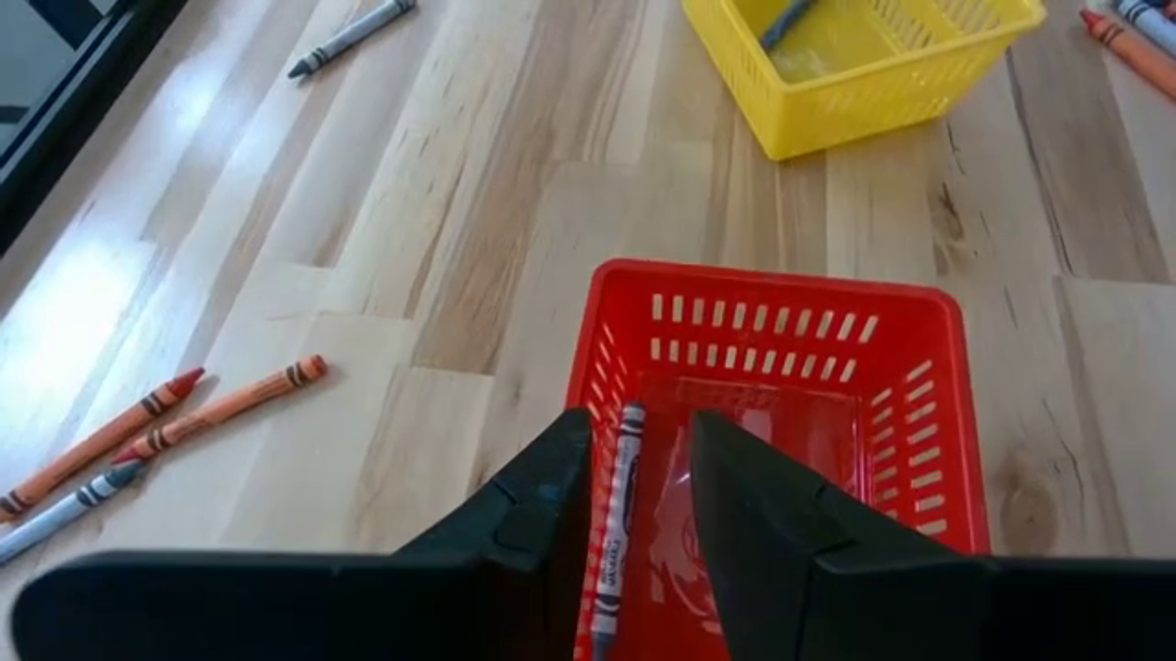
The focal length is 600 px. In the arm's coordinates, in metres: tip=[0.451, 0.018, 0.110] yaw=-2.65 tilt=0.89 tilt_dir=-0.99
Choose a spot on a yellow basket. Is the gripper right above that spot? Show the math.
Yellow basket: pixel (868, 70)
Spot straight below the gripper: (659, 555)
Offset right in the picture ≈ 0.091 m
Offset up in the picture ≈ 0.167 m
Picture right, in the arm's axes = (cos(yaw), sin(yaw)) = (cos(-2.65), sin(-2.65)) = (-0.882, -0.472)
Picture up, in the arm's axes = (-sin(yaw), cos(yaw)) = (0.472, -0.882)
Move = offset right × picture right + offset up × picture up = 0.091 × (-0.882, -0.472) + 0.167 × (0.472, -0.882) = (-0.001, -0.190) m
Target = tip + move = (0.451, 0.018) + (-0.001, -0.190) = (0.450, -0.172) m
Length of the move = √((-0.001)² + (-0.190)²) = 0.190 m
Lined up (within 0.02 m)? 0.190 ≥ 0.02, so no
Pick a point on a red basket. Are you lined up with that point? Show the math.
Red basket: pixel (827, 358)
Spot straight below the gripper: (659, 555)
Offset right in the picture ≈ 0.063 m
Offset up in the picture ≈ 0.061 m
Picture right, in the arm's axes = (cos(yaw), sin(yaw)) = (cos(-2.65), sin(-2.65)) = (-0.882, -0.472)
Picture up, in the arm's axes = (-sin(yaw), cos(yaw)) = (0.472, -0.882)
Move = offset right × picture right + offset up × picture up = 0.063 × (-0.882, -0.472) + 0.061 × (0.472, -0.882) = (-0.027, -0.084) m
Target = tip + move = (0.451, 0.018) + (-0.027, -0.084) = (0.424, -0.066) m
Length of the move = √((-0.027)² + (-0.084)²) = 0.088 m
Lined up (within 0.02 m)? 0.088 ≥ 0.02, so no
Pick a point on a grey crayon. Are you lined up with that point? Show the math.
Grey crayon: pixel (120, 476)
Spot straight below the gripper: (659, 555)
Offset right in the picture ≈ -0.215 m
Offset up in the picture ≈ 0.033 m
Picture right, in the arm's axes = (cos(yaw), sin(yaw)) = (cos(-2.65), sin(-2.65)) = (-0.882, -0.472)
Picture up, in the arm's axes = (-sin(yaw), cos(yaw)) = (0.472, -0.882)
Move = offset right × picture right + offset up × picture up = -0.215 × (-0.882, -0.472) + 0.033 × (0.472, -0.882) = (0.205, 0.072) m
Target = tip + move = (0.451, 0.018) + (0.205, 0.072) = (0.656, 0.090) m
Length of the move = √(0.205² + 0.072²) = 0.217 m
Lined up (within 0.02 m)? 0.217 ≥ 0.02, so no
